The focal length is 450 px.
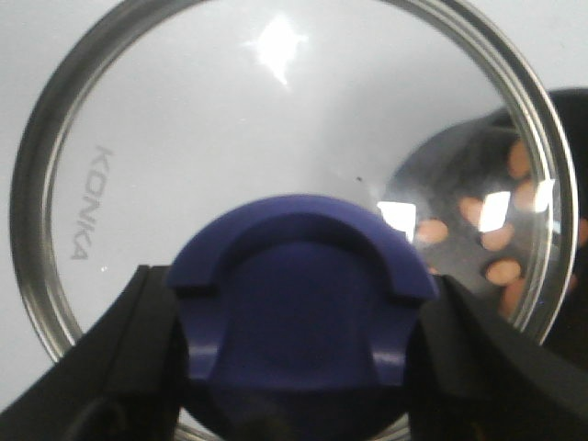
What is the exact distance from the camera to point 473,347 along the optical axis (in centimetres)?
8.8

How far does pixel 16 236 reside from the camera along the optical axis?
6.68 inches

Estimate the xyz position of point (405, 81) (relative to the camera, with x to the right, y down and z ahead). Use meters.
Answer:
(0.073, -0.079, 0.298)

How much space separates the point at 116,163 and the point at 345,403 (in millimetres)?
234

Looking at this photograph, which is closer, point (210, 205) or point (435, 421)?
point (435, 421)

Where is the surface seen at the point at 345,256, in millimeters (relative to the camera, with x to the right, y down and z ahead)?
(11, 12, 97)

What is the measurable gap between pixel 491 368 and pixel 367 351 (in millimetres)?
24

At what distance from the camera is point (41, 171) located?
6.72 inches

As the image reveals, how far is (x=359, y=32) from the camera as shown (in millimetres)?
291

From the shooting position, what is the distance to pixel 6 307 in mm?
282

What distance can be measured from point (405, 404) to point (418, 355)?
0.012 m

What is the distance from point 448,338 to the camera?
91mm

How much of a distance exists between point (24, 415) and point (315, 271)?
2.21 inches

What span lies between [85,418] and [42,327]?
122 mm

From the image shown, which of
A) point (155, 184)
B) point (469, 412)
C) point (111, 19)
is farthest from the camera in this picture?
point (155, 184)

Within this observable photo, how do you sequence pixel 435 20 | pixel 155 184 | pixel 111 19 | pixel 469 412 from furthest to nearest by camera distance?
1. pixel 155 184
2. pixel 435 20
3. pixel 111 19
4. pixel 469 412

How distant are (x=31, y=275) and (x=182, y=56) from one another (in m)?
0.163

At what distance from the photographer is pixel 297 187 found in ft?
0.972

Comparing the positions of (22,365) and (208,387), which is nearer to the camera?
(208,387)

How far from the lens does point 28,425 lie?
0.065 m

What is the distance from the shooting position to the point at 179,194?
287 mm

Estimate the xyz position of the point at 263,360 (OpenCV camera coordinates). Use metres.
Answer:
(-0.007, 0.033, 0.095)

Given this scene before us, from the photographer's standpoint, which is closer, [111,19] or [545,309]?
[111,19]
